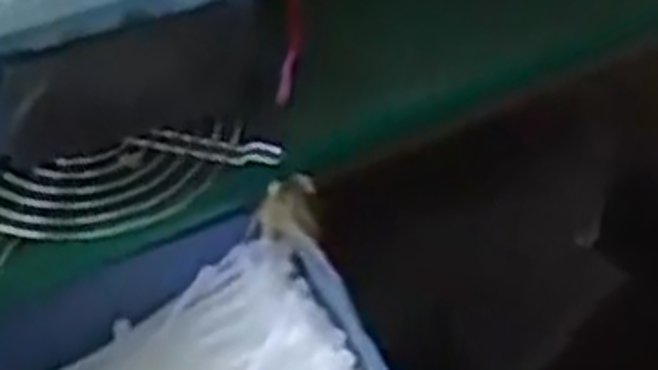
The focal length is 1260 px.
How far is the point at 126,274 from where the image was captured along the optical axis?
1.738 feet

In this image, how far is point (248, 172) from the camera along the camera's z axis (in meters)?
0.51

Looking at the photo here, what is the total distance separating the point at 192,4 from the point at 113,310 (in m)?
0.14

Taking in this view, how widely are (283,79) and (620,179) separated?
1.349 ft

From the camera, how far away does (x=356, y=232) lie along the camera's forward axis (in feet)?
2.98

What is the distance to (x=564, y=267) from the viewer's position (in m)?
0.90

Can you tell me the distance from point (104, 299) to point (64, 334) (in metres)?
0.02

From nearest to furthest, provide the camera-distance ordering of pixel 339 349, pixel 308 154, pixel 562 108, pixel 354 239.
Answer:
pixel 339 349, pixel 308 154, pixel 562 108, pixel 354 239

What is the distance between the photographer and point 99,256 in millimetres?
514

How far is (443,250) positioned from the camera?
0.91 metres

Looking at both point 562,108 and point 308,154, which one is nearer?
point 308,154

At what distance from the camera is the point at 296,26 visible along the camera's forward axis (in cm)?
56.8

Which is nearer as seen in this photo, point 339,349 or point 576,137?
point 339,349

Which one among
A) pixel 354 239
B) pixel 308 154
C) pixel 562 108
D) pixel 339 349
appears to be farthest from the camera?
pixel 354 239

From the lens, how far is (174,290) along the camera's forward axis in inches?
21.52

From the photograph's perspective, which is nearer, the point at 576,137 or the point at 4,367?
the point at 4,367

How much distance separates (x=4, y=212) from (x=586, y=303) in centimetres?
52.9

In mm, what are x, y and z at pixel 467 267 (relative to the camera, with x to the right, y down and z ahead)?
(98, 58, 920)

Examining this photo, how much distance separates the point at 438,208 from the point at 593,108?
0.394 feet

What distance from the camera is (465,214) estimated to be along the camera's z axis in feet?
2.84

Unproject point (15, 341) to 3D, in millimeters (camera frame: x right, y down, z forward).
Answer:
(-129, 65, 512)

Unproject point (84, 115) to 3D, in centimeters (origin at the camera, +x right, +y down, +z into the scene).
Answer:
(-11.5, -3.3, 58.8)

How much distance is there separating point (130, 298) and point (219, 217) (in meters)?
0.06
